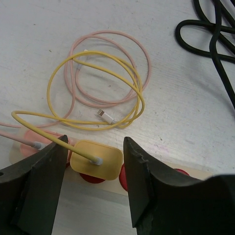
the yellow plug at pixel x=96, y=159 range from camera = 15 cm
